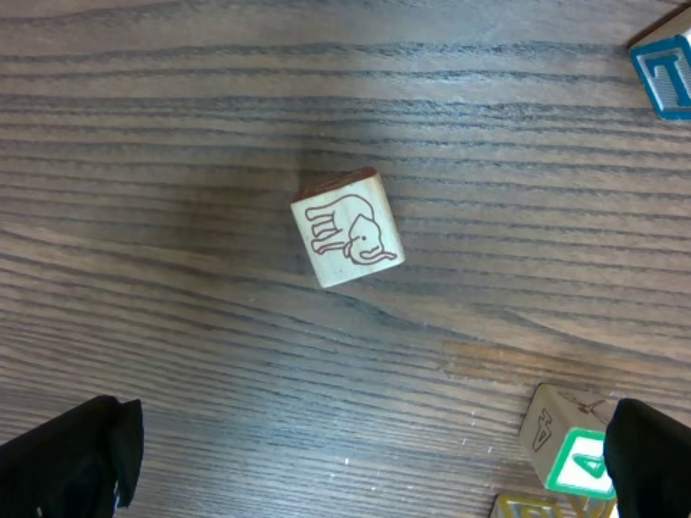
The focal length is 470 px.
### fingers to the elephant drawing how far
Approximately 6.9 cm.

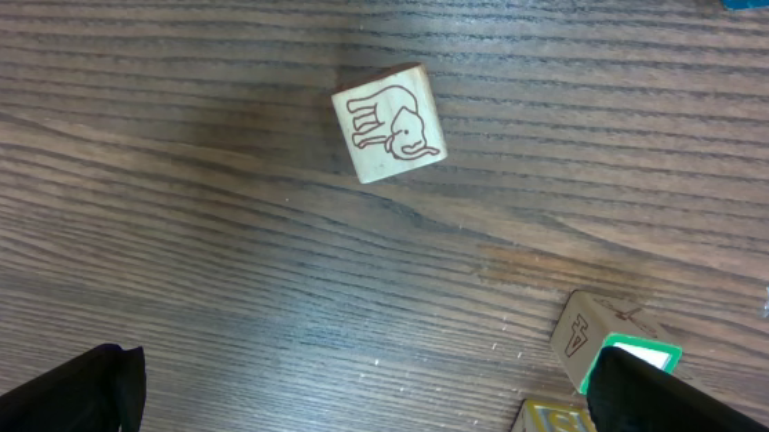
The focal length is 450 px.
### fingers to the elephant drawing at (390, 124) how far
Approximately 7.6 cm.

